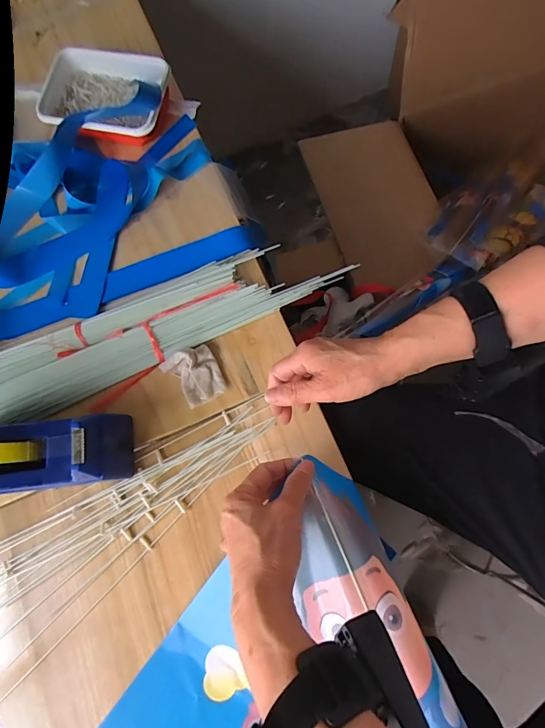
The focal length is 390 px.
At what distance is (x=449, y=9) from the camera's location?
66.6cm

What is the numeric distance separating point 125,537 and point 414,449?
0.332 meters

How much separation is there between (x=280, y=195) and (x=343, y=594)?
0.993 m

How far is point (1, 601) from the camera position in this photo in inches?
16.46

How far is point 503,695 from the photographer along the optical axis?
76.3cm

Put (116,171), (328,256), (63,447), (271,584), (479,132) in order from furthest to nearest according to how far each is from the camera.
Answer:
(479,132) > (328,256) > (116,171) > (63,447) > (271,584)

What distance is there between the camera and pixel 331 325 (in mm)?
615

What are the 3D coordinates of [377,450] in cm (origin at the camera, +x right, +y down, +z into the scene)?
(12.0, 10.0, 44.5)

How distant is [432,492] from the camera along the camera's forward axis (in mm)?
432

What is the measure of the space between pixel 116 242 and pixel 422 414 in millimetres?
432

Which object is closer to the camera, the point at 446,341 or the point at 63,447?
the point at 446,341

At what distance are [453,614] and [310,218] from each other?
1000 millimetres

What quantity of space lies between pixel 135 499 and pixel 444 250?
604 mm

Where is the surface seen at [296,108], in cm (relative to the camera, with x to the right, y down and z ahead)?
(6.8, -71.6, 108.4)

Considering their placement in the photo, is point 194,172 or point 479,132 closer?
point 194,172

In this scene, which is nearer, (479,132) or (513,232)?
(513,232)

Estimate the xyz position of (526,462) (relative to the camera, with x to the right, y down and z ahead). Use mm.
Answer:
(249, 96, 379)

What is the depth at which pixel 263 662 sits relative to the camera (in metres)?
0.223

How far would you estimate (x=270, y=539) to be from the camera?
0.899ft

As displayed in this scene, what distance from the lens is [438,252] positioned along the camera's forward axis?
65.2cm

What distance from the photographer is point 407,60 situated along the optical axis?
73.1cm

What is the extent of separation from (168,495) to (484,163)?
1.108 m

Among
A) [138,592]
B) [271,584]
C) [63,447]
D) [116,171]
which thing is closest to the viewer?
[271,584]
